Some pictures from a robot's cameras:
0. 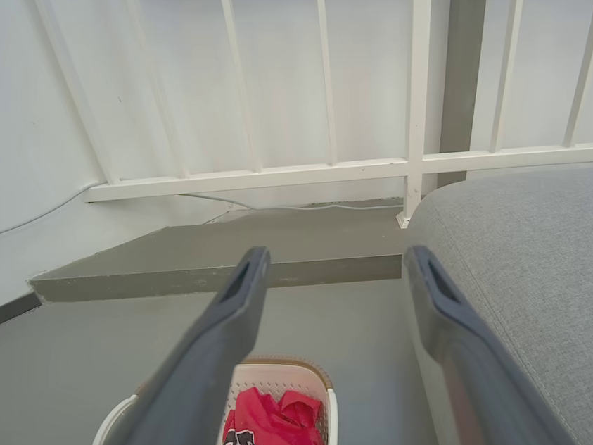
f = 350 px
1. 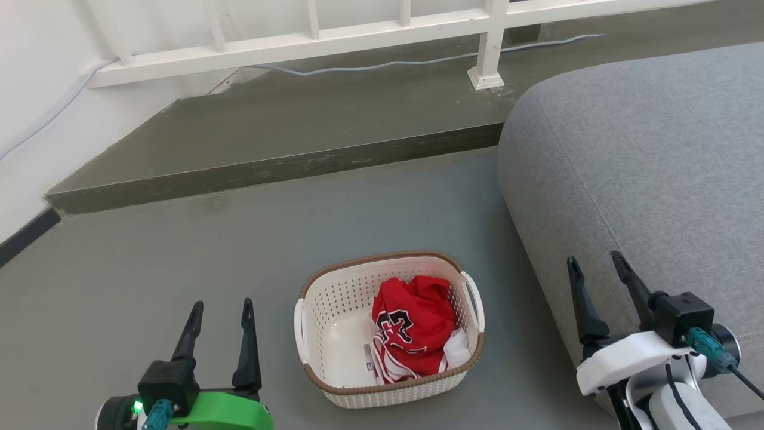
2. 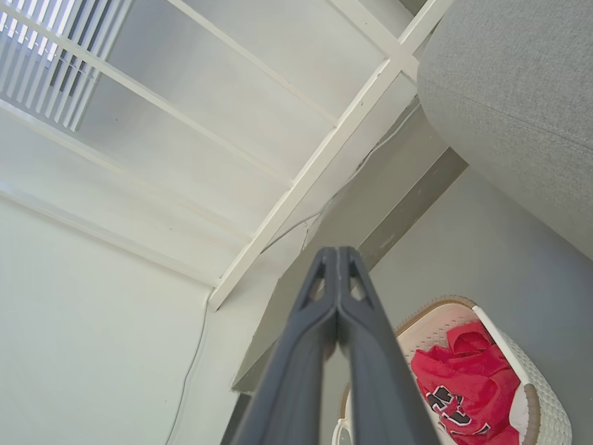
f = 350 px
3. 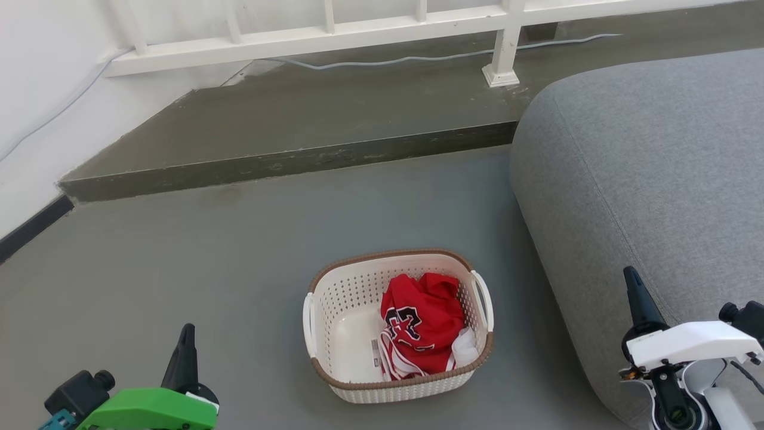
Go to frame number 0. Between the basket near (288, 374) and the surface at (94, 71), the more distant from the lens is the surface at (94, 71).
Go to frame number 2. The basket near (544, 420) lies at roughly 11.7 inches from the camera.
